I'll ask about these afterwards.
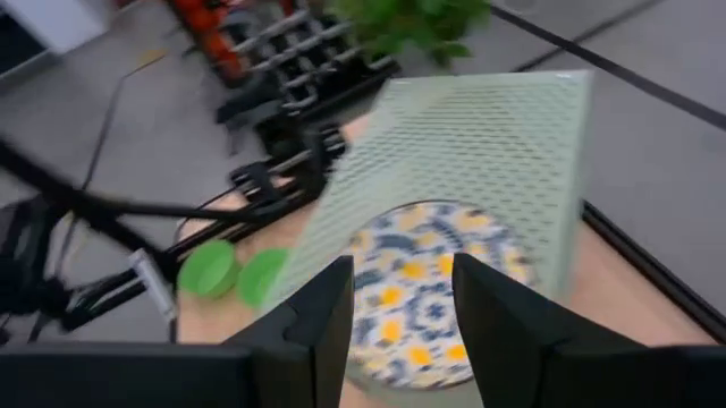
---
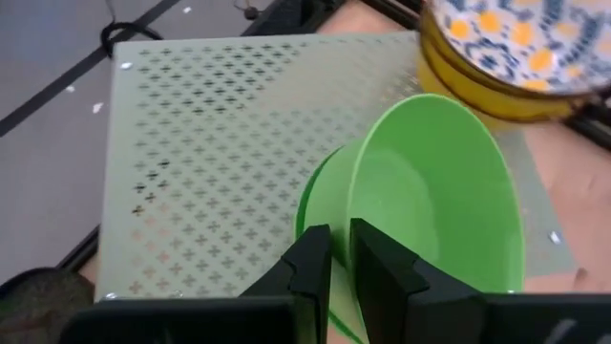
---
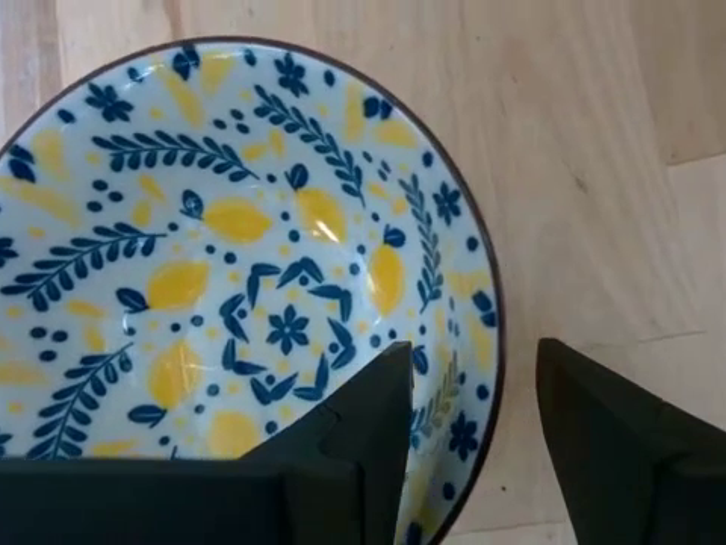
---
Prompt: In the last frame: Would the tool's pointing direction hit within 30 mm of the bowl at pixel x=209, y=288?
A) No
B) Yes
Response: A

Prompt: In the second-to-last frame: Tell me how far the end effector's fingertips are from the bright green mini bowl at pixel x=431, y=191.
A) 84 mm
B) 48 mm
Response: A

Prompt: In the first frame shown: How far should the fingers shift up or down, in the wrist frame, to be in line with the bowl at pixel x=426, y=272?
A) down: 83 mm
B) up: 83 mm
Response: A

